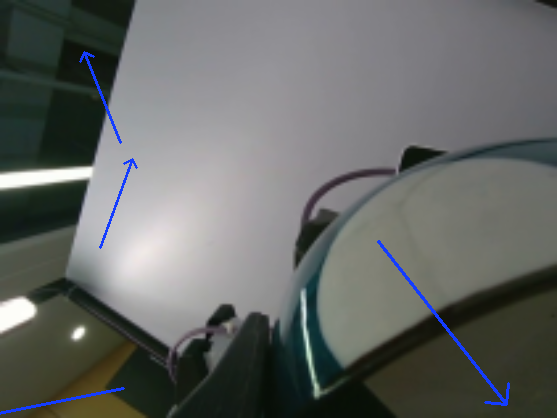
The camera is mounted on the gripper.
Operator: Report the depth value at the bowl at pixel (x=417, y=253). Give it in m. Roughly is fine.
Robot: 0.07 meters
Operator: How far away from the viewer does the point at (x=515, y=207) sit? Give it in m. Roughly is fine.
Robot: 0.06 meters
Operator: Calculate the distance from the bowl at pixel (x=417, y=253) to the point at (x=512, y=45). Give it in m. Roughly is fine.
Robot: 0.67 meters
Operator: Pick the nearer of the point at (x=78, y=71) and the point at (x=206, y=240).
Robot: the point at (x=206, y=240)
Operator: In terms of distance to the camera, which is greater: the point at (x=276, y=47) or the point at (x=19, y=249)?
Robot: the point at (x=19, y=249)
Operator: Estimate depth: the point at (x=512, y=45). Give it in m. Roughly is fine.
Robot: 0.56 meters
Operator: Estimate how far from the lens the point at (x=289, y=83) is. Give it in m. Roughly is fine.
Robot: 0.68 meters
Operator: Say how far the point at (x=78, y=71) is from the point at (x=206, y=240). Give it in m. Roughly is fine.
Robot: 2.18 meters
